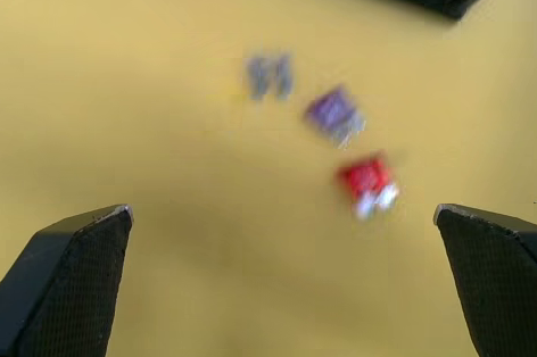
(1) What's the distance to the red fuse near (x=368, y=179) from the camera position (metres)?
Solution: 0.160 metres
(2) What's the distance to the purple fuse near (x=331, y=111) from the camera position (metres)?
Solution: 0.173 metres
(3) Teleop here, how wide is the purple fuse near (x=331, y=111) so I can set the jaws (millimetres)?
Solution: 19 millimetres
